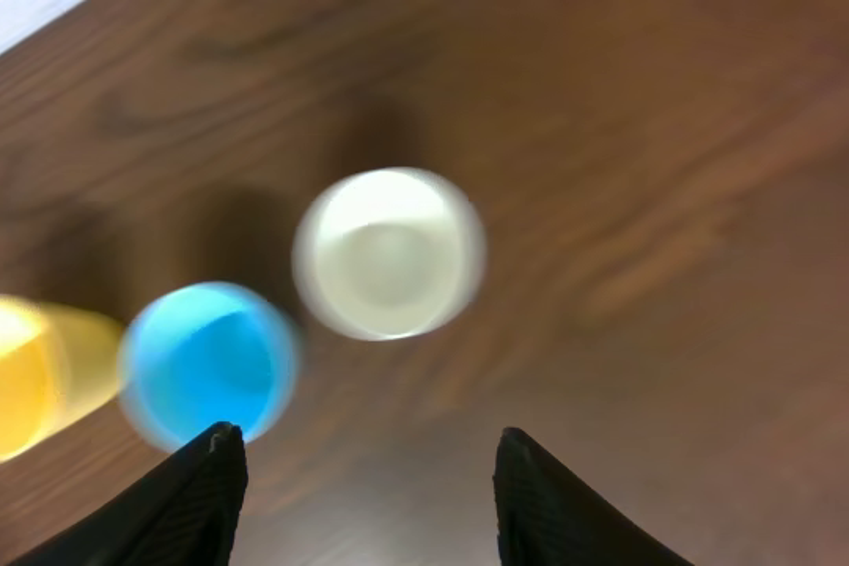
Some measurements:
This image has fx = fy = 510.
Q: Viewed from the camera, which direction does the blue cup at (208, 343) move if it trades places with the yellow cup at (13, 371): left or right?
A: left
Q: After rotating the frame by 180°, which direction from the yellow cup at (13, 371), right or left, would you look to find the blue cup at (208, 343)?
A: left
